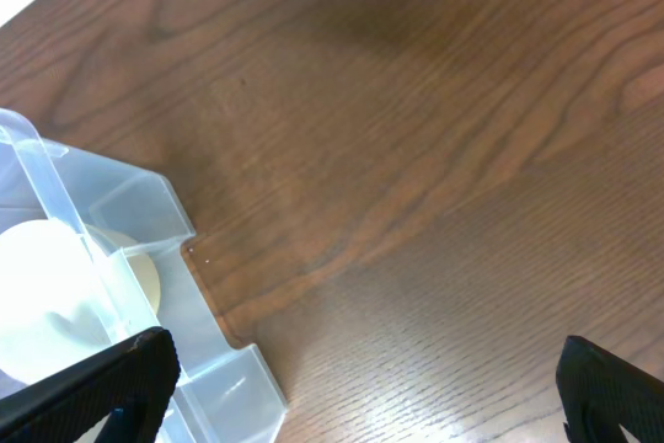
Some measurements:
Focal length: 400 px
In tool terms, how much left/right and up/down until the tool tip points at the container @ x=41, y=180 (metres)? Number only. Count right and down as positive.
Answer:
[-0.170, -0.003]
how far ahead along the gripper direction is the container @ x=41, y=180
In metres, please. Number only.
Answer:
0.125
